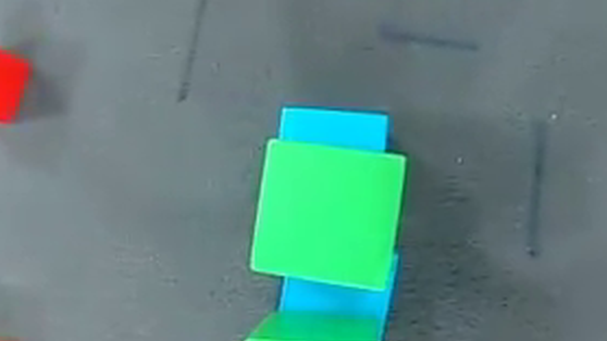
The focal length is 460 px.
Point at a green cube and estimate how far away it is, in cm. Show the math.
Location: (331, 200)
Endpoints: (260, 204), (396, 224)
Size in the image = sqrt((396 - 260)^2 + (224 - 204)^2) = 137 px
Real size: about 2.9 cm
Depth = focal length * real size / size in the image = 460 * 2.9 / 137 = 9.7 cm
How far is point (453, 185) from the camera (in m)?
0.15
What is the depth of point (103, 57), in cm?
16.8
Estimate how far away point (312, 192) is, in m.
0.10
